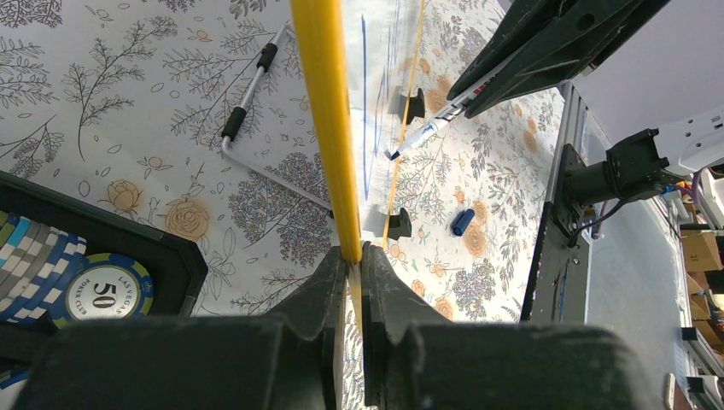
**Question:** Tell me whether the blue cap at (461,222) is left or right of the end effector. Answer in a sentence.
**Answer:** Aligning the TCP with the blue cap at (461,222) requires a shift to the right.

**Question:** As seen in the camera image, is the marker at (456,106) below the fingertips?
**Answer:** No.

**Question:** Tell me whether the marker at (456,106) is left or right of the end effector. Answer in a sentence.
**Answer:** Relative to the gripper, the marker at (456,106) is on the right.

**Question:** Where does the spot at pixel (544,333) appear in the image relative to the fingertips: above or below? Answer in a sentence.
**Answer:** In the image, the spot at pixel (544,333) is below the fingertips.

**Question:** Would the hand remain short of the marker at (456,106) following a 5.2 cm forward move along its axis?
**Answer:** Yes.

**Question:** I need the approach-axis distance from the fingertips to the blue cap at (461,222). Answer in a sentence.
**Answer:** The gripper's remaining advance to be level with the blue cap at (461,222) is 17.2 cm.

